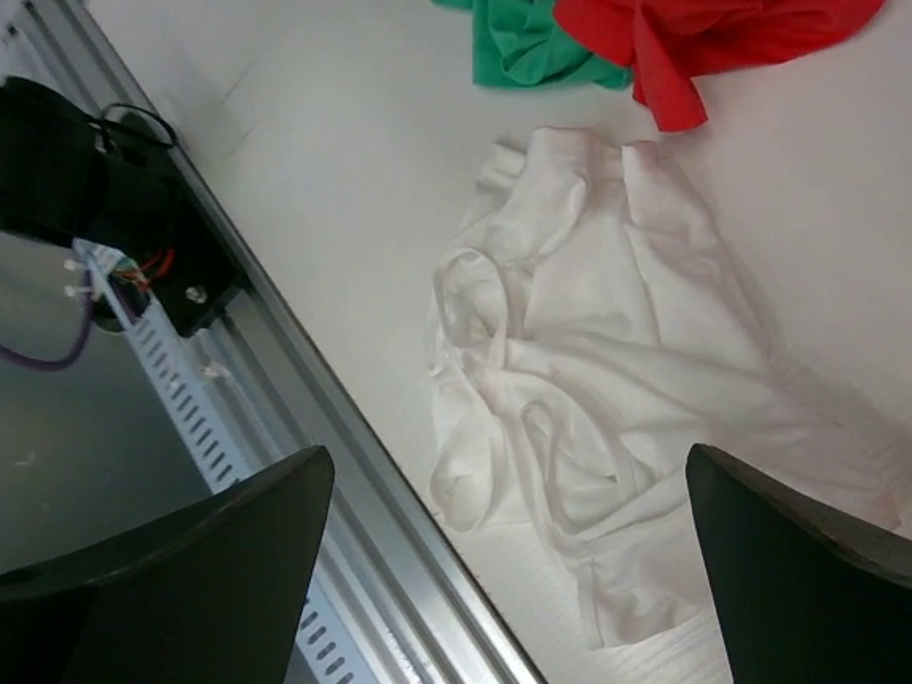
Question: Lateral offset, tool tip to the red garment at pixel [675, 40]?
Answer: Close to 0.083 metres to the right.

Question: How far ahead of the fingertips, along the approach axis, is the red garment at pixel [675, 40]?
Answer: Estimated 0.249 metres.

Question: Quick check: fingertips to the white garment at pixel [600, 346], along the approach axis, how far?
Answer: 0.150 metres in the pointing direction.

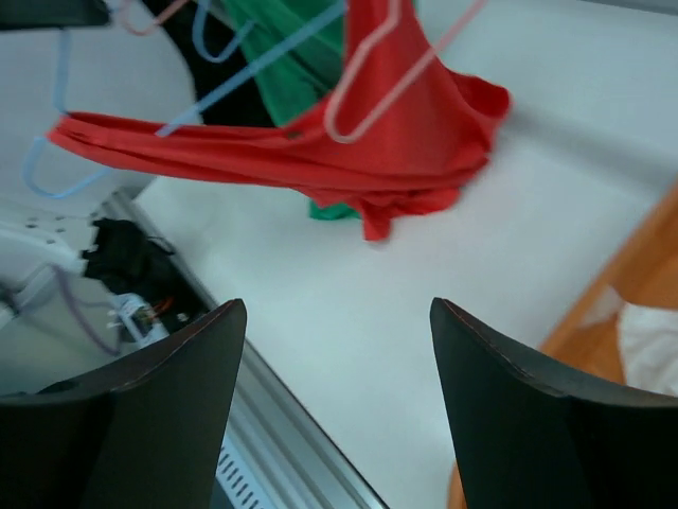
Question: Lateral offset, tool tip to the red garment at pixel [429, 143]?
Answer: Close to 0.097 metres to the right.

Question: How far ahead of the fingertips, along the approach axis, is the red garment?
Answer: Estimated 0.295 metres.

